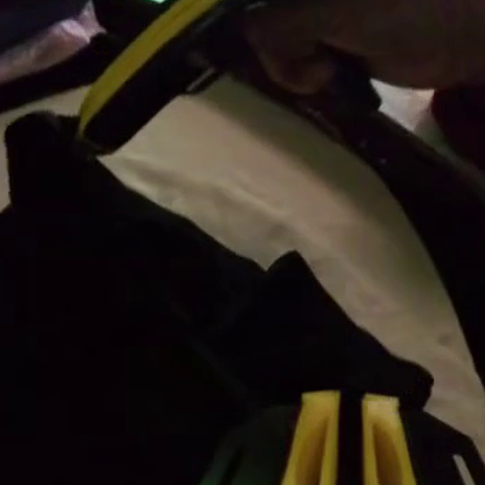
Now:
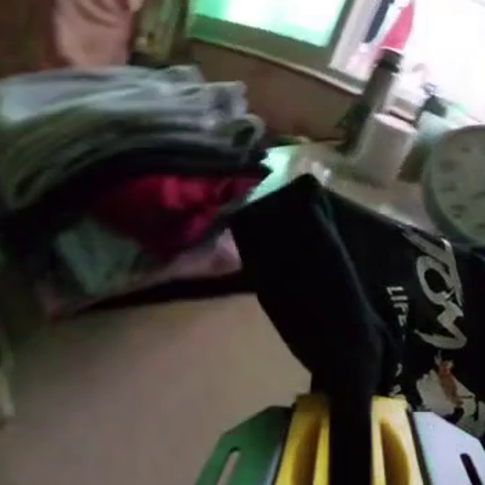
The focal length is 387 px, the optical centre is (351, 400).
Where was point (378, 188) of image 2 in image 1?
hidden
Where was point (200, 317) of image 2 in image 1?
hidden
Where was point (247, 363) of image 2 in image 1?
hidden
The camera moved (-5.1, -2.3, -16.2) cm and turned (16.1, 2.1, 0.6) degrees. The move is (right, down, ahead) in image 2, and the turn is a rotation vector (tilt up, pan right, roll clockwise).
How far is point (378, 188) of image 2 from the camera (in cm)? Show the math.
In image 1: hidden, so can't triangulate
Depth ≈ 93.4 cm
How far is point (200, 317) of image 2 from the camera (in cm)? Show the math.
In image 1: hidden, so can't triangulate
Depth ≈ 55.6 cm
